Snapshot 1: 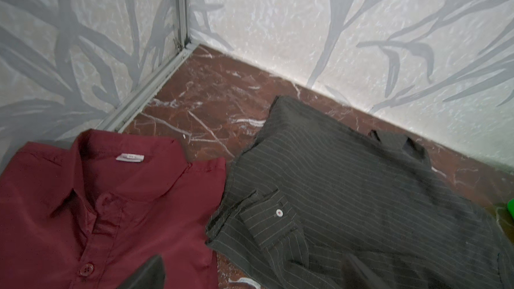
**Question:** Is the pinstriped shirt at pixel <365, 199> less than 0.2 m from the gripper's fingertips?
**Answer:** nope

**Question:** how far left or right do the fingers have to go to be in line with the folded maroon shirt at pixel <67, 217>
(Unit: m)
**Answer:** left: 0.219 m

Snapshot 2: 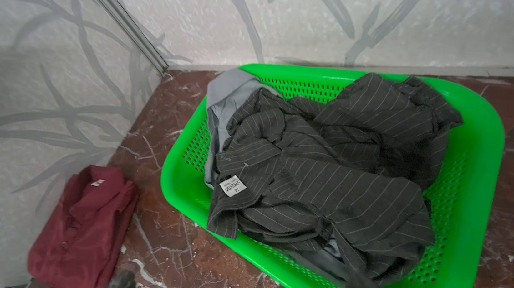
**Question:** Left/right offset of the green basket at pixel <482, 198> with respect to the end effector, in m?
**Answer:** right: 0.213 m

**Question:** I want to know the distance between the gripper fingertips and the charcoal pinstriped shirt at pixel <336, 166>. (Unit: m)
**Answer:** around 0.187 m

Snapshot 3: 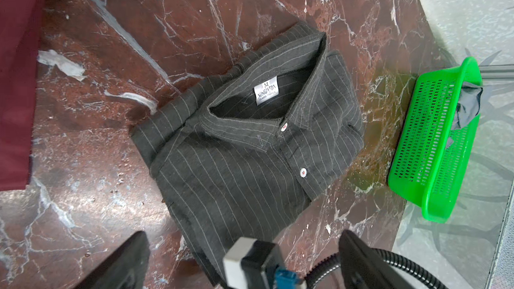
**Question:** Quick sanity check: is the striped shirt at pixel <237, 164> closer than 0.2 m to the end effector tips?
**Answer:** yep

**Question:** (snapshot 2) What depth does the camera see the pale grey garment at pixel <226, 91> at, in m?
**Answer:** around 0.367 m

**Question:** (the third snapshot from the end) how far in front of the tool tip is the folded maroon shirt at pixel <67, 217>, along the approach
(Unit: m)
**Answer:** around 0.116 m

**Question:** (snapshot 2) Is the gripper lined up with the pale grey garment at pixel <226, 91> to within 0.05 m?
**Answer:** yep

